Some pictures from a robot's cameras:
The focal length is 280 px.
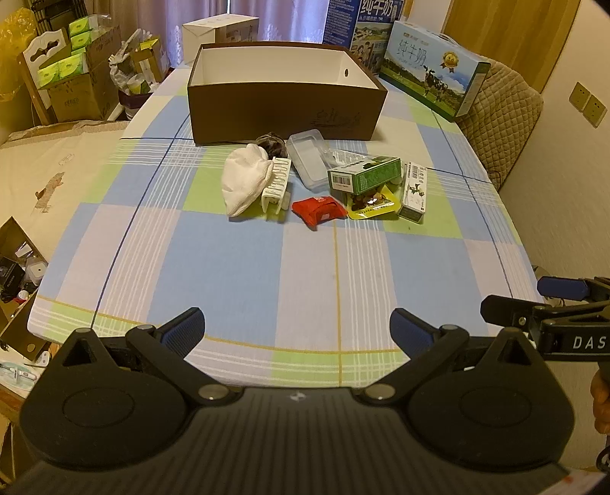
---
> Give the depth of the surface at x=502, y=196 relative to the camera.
0.977 m
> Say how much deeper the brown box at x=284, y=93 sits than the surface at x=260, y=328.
0.114 m
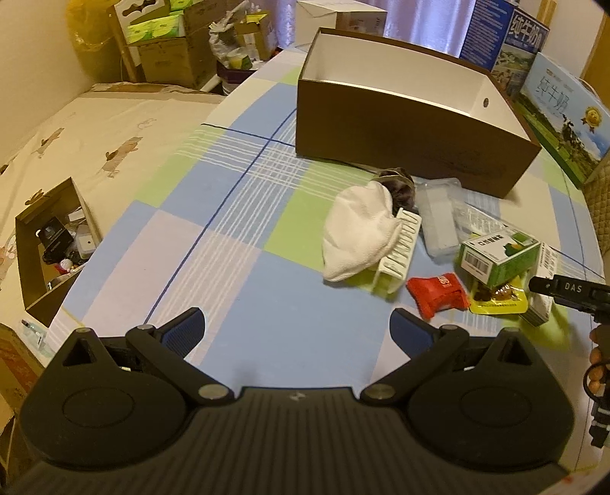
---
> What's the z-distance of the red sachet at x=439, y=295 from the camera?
0.254 m
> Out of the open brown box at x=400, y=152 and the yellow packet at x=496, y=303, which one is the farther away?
the open brown box
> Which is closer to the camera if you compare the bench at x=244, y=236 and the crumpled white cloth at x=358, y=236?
the crumpled white cloth
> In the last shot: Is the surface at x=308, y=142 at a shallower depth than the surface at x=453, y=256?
no
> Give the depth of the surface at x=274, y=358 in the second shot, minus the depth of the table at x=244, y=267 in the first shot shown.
-0.099 m
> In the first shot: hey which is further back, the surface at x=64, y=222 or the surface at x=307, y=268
the surface at x=64, y=222
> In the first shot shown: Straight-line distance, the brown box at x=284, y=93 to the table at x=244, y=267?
0.280 m
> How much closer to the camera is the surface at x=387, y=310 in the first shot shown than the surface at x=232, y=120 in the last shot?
0.096 m
